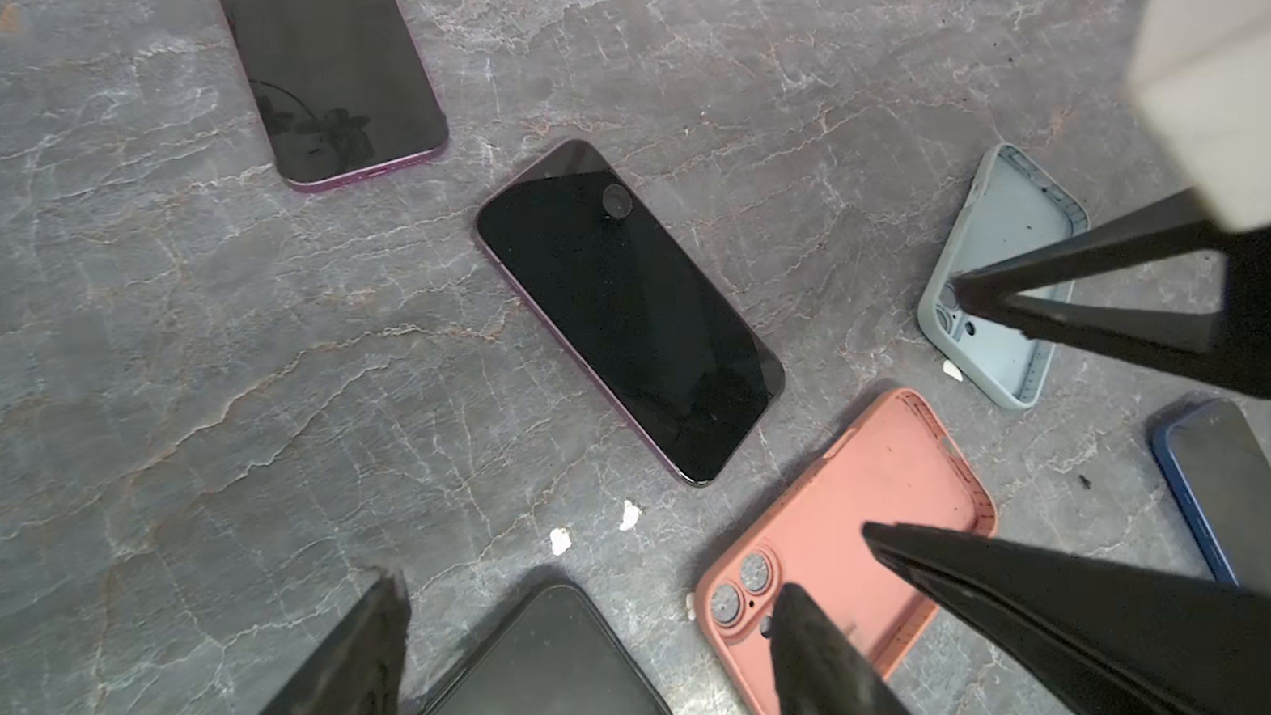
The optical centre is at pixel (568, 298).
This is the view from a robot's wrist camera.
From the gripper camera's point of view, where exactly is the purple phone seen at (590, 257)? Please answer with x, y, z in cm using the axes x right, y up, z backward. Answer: (0.1, 1.6, -24.0)
